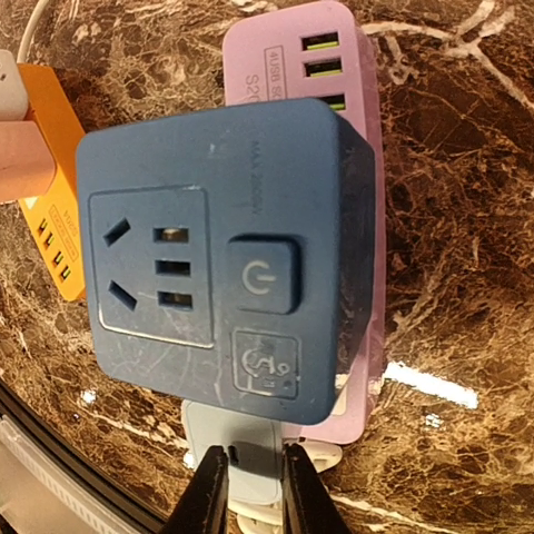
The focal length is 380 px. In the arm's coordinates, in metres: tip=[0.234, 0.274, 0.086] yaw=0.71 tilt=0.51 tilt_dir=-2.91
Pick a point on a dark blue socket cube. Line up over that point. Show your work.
Dark blue socket cube: at (223, 256)
Going straight down, the gripper lands at: (335, 353)
Offset right in the picture ≈ 0.003 m
Offset up in the picture ≈ 0.058 m
Picture right, in the arm's axes = (cos(yaw), sin(yaw)) = (cos(0.71), sin(0.71)) = (0.758, 0.652)
Picture up, in the arm's axes = (-sin(yaw), cos(yaw)) = (-0.652, 0.758)
Move = offset right × picture right + offset up × picture up = 0.003 × (0.758, 0.652) + 0.058 × (-0.652, 0.758) = (-0.036, 0.046) m
New position = tip + move = (0.234, 0.274) + (-0.036, 0.046) = (0.198, 0.320) m
Length of the move = √((-0.036)² + 0.046²) = 0.058 m
Lined up before the move (within 0.02 m)? 0.058 ≥ 0.02, so no
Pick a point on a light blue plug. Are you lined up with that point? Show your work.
Light blue plug: at (244, 444)
Going straight down, the gripper lands at: (335, 353)
Offset right in the picture ≈ -0.001 m
Offset up in the picture ≈ 0.008 m, ignoring height (the point only appears below the landing spot because of the viewpoint)
Picture right, in the arm's axes = (cos(yaw), sin(yaw)) = (cos(0.71), sin(0.71)) = (0.758, 0.652)
Picture up, in the arm's axes = (-sin(yaw), cos(yaw)) = (-0.652, 0.758)
Move = offset right × picture right + offset up × picture up = -0.001 × (0.758, 0.652) + 0.008 × (-0.652, 0.758) = (-0.006, 0.005) m
New position = tip + move = (0.234, 0.274) + (-0.006, 0.005) = (0.228, 0.279) m
Length of the move = √((-0.006)² + 0.005²) = 0.008 m
Lined up (within 0.02 m)? 0.008 < 0.02, so yes
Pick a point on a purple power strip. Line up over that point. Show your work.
Purple power strip: at (323, 50)
Going straight down, the gripper lands at: (335, 353)
Offset right in the picture ≈ 0.003 m
Offset up in the picture ≈ 0.115 m
Picture right, in the arm's axes = (cos(yaw), sin(yaw)) = (cos(0.71), sin(0.71)) = (0.758, 0.652)
Picture up, in the arm's axes = (-sin(yaw), cos(yaw)) = (-0.652, 0.758)
Move = offset right × picture right + offset up × picture up = 0.003 × (0.758, 0.652) + 0.115 × (-0.652, 0.758) = (-0.073, 0.089) m
New position = tip + move = (0.234, 0.274) + (-0.073, 0.089) = (0.161, 0.363) m
Length of the move = √((-0.073)² + 0.089²) = 0.115 m
Lined up before the move (within 0.02 m)? 0.115 ≥ 0.02, so no
